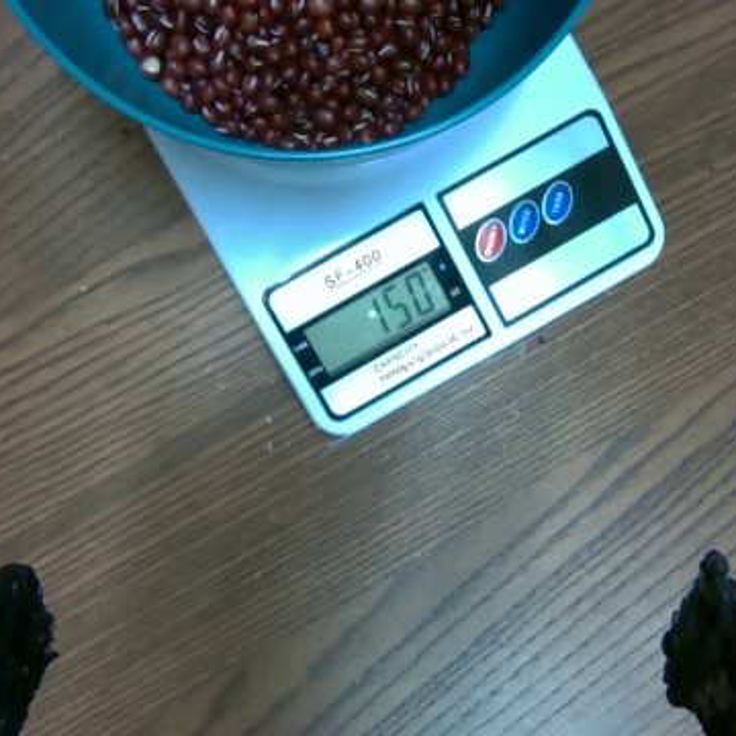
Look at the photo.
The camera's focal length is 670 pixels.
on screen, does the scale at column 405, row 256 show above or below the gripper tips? The scale at column 405, row 256 appears above the gripper tips in the image.
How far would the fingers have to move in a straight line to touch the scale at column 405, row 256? That's about 16.5cm.
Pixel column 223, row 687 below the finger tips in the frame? Yes.
